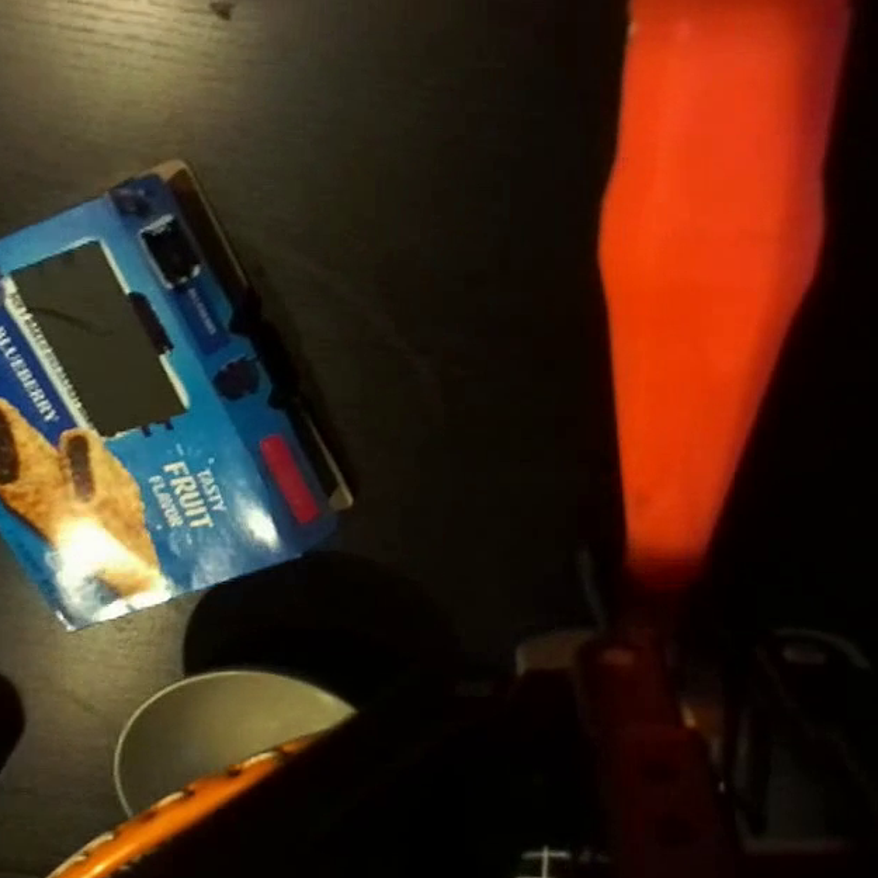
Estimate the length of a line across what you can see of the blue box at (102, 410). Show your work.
Real size ≈ 19.6 cm
Endpoints: (17, 232), (189, 590)
Size in the image = √((189 - 17)² + (590 - 232)²) = 397 px
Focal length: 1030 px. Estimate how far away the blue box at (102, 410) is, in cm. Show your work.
Distance = focal length × real size / size in the image = 1030 × 19.6 / 397 = 50.9 cm
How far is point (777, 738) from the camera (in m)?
0.120
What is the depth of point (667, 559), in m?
0.147
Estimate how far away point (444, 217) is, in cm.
49.3
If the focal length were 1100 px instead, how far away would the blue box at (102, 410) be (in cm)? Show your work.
Distance = focal length × real size / size in the image = 1100 × 19.6 / 397 = 54.3 cm
